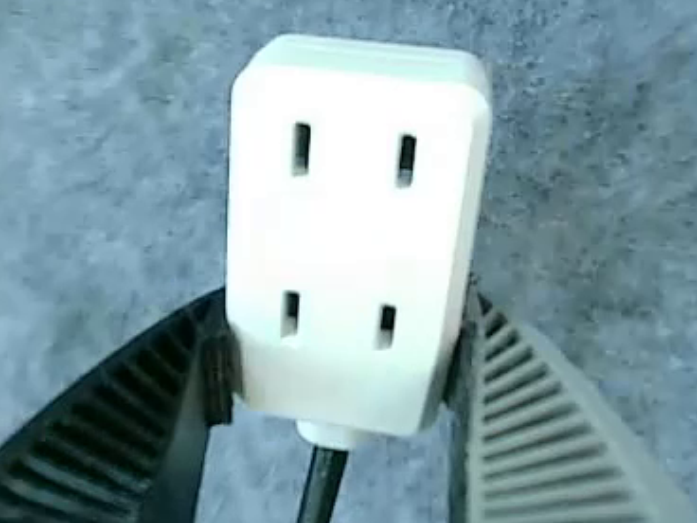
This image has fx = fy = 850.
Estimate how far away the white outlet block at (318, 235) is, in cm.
11.2
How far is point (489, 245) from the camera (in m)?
0.15
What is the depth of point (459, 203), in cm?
10.5
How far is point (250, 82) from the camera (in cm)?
10.5
